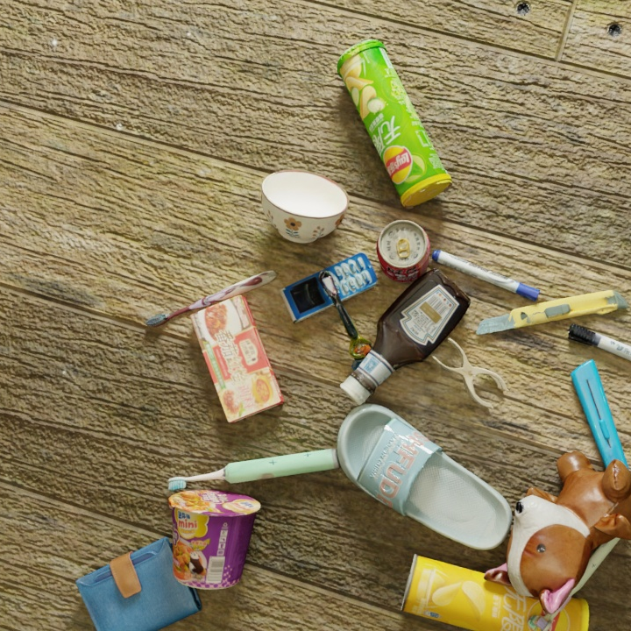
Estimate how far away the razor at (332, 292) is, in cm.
103.2
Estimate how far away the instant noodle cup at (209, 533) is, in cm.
99.2
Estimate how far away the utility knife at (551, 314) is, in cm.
103.3
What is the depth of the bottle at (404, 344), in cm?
101.7
